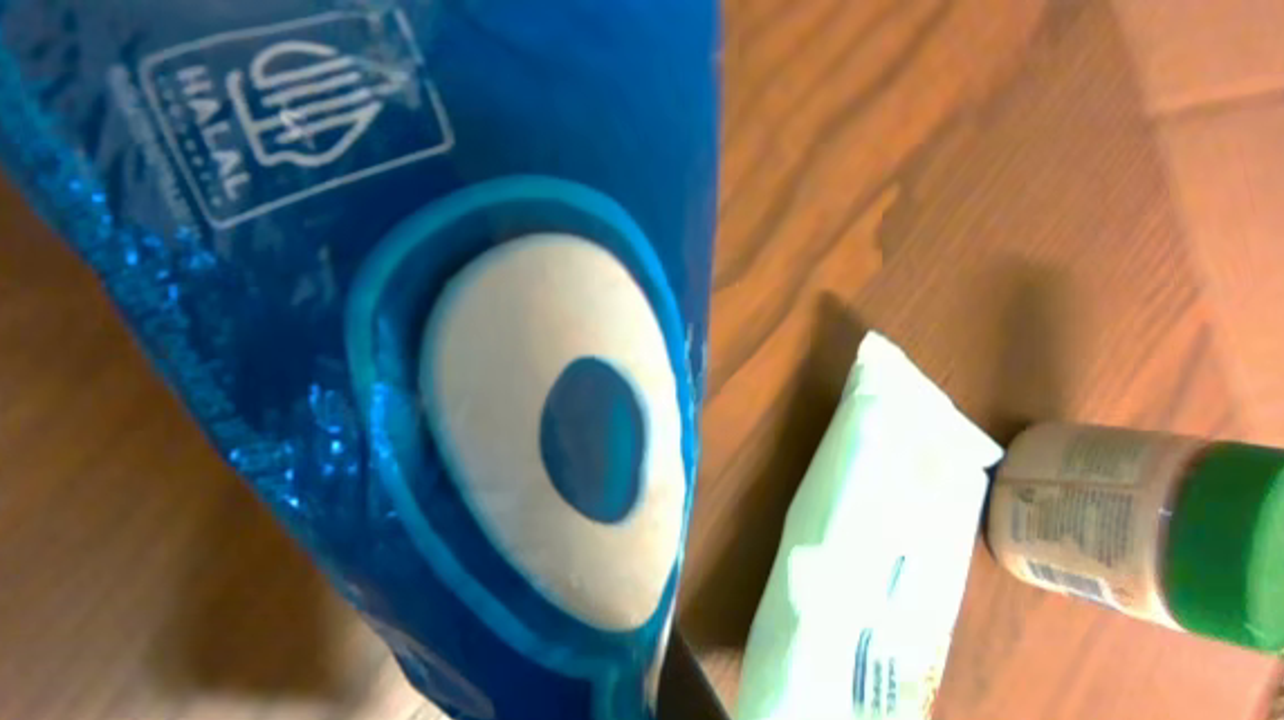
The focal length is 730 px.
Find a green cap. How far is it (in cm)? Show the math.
Location: (1240, 525)
Edges: (1231, 641), (1255, 448)
Apparent span = sqrt((1255 - 1231)^2 + (641 - 448)^2) = 194 px
Physical span ≈ 6.2 cm
Depth = focal length * physical span / apparent span = 730 * 6.2 / 194 = 23.3 cm
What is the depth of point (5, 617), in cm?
14.3
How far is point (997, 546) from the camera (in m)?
0.290
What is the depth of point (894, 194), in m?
0.260
